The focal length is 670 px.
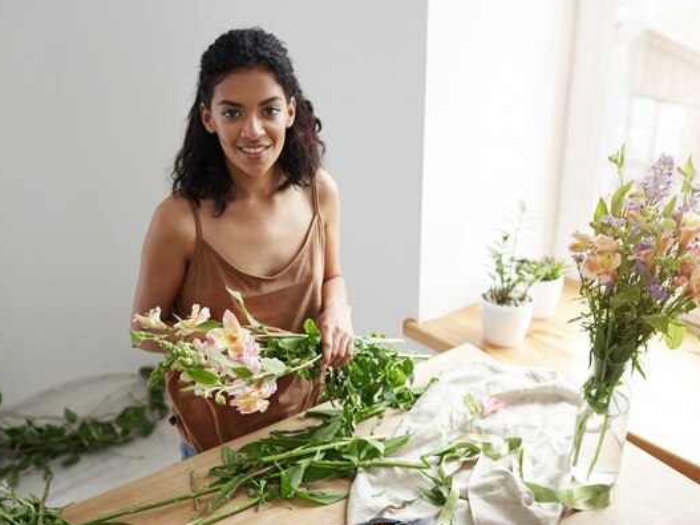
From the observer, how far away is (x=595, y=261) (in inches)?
29.7

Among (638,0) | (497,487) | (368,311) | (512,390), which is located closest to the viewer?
(497,487)

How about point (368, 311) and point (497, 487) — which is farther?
point (368, 311)

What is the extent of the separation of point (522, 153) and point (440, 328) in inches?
18.7

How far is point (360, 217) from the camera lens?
1.76m

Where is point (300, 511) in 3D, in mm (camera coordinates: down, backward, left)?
(314, -838, 62)

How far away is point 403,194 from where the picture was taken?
5.11 ft

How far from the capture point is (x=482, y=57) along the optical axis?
147cm

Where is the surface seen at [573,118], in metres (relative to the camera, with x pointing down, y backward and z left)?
(-0.36, -1.67, -0.55)

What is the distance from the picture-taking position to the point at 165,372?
0.79 m

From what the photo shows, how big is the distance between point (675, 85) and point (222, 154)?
106cm

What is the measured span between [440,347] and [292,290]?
57 cm

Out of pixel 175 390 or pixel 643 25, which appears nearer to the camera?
pixel 175 390

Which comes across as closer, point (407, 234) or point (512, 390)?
point (512, 390)

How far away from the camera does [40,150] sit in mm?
1825

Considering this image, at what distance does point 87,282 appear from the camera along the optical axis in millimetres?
2019

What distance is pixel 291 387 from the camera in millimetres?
1074

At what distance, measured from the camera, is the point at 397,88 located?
1.49 m

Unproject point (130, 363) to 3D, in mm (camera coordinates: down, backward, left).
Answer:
(338, -2211, 735)

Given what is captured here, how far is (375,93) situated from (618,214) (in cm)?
90

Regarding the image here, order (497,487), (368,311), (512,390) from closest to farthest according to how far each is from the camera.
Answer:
(497,487) → (512,390) → (368,311)

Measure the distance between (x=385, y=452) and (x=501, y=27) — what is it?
0.99 metres

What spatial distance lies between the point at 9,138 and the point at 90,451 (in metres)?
0.96
